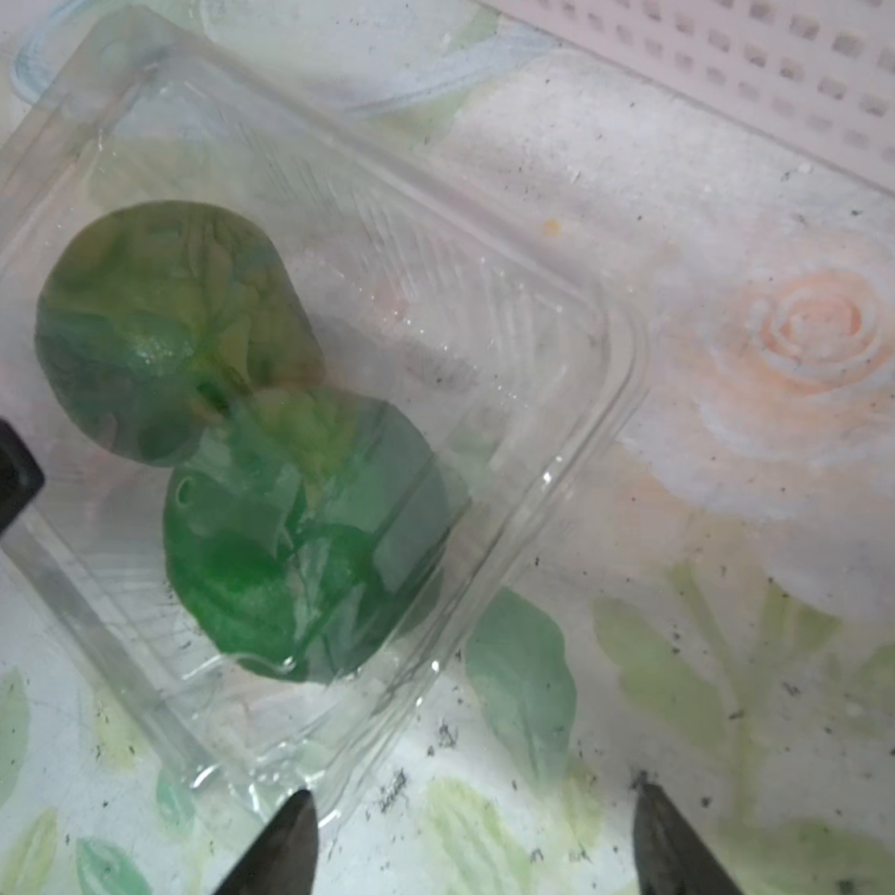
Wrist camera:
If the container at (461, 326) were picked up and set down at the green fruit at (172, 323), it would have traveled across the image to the left.
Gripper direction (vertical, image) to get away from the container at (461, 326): down.
